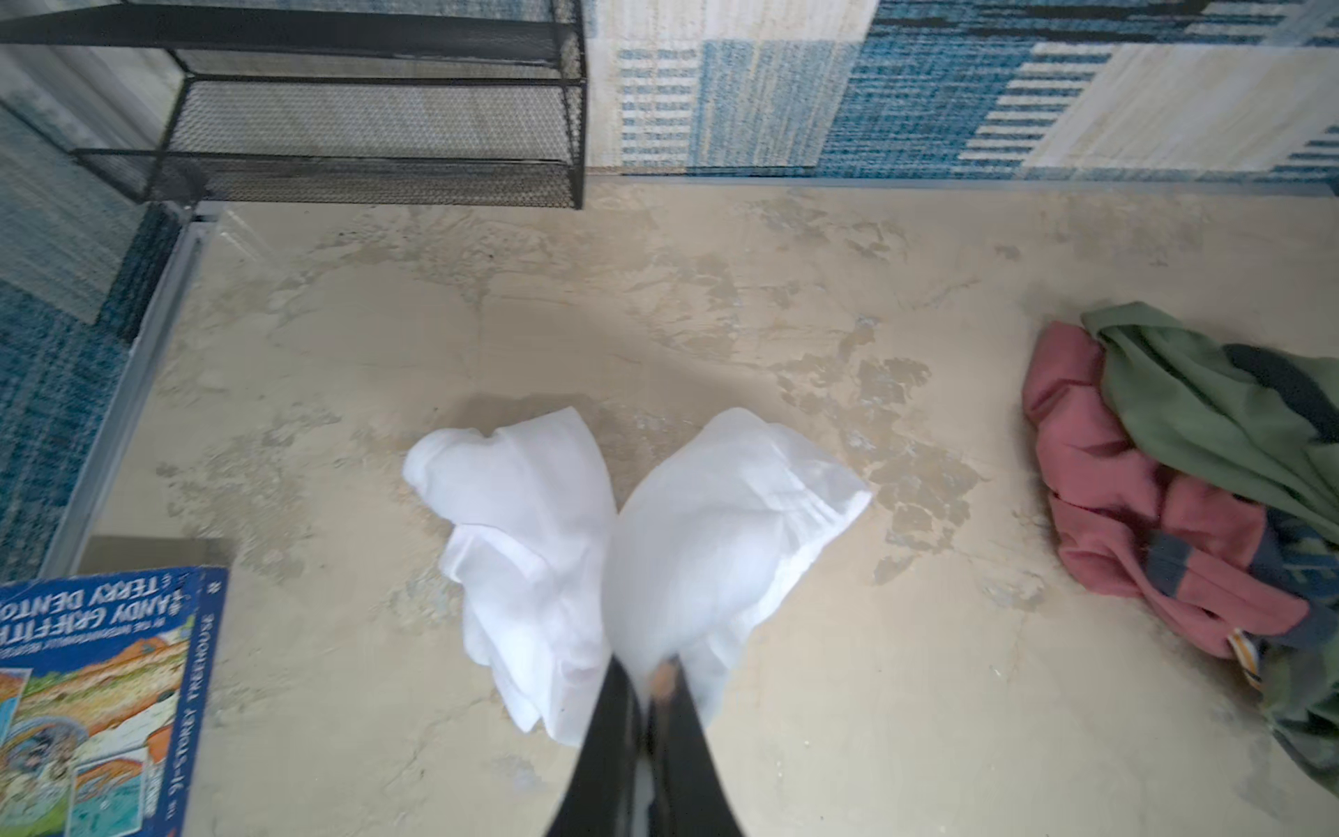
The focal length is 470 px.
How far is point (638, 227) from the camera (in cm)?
43.8
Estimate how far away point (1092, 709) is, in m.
0.307
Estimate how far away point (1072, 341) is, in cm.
37.4
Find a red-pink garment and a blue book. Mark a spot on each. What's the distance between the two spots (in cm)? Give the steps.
Red-pink garment: pixel (1118, 498), depth ≈ 31.5 cm
Blue book: pixel (109, 643), depth ≈ 29.0 cm
Gap in the image plane ≈ 65.4 cm
Depth gap = 31.5 - 29.0 = 2.5 cm
Total distance = sqrt(gap in the image plane^2 + depth gap^2) = sqrt(65.4^2 + 2.5^2) = 65.4 cm
